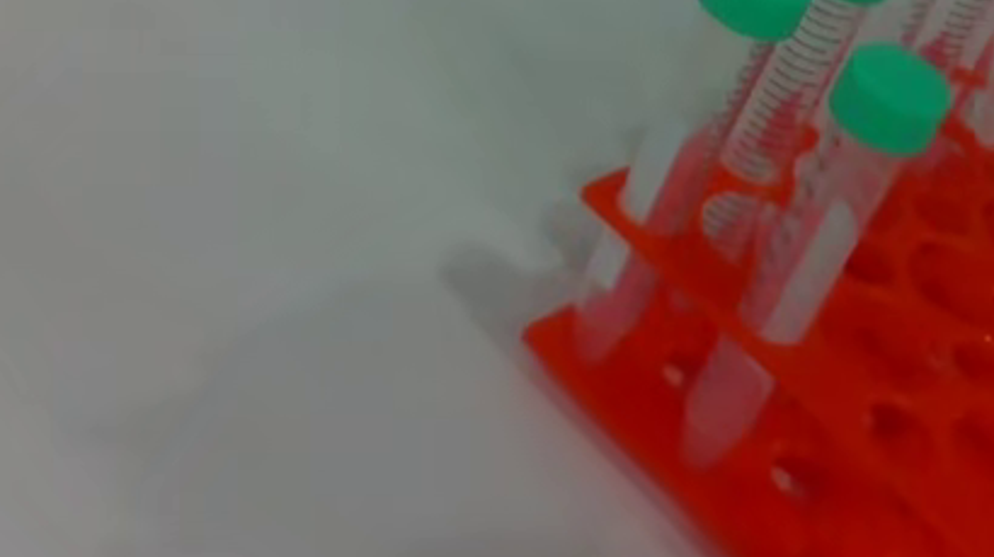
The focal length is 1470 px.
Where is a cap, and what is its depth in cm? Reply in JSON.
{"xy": [888, 93], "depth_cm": 26.8}
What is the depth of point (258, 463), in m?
0.296
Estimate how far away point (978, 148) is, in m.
0.397
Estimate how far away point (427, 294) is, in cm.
34.8
